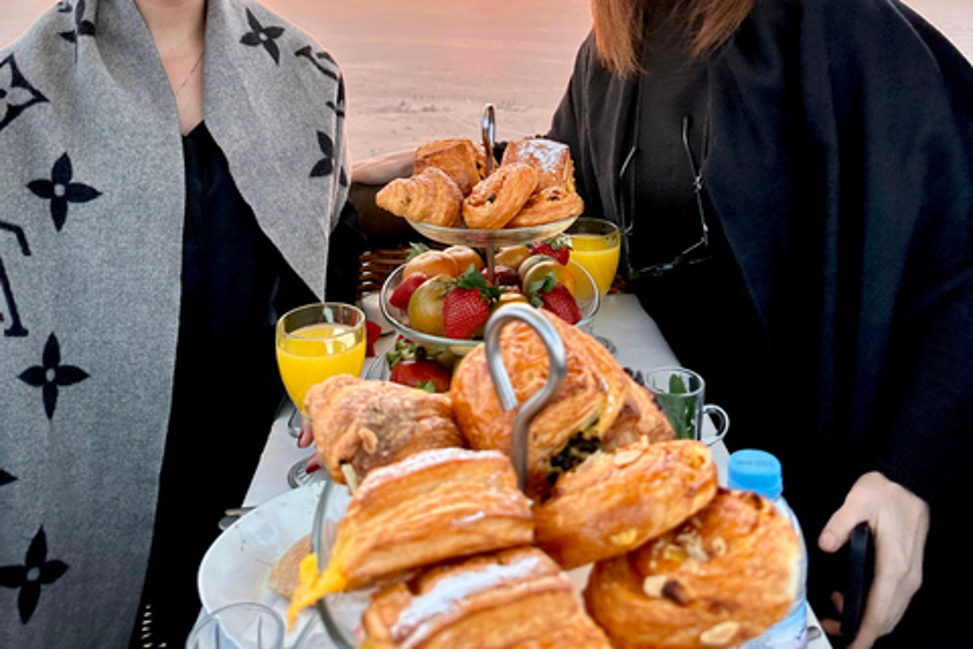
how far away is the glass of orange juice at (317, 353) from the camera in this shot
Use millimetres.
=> 837
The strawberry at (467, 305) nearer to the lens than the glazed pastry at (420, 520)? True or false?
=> False.
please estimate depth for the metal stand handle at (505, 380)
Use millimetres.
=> 476
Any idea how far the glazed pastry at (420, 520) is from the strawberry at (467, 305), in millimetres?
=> 359
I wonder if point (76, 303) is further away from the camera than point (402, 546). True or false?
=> True.
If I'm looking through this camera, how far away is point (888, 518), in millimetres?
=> 782
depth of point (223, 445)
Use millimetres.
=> 1076
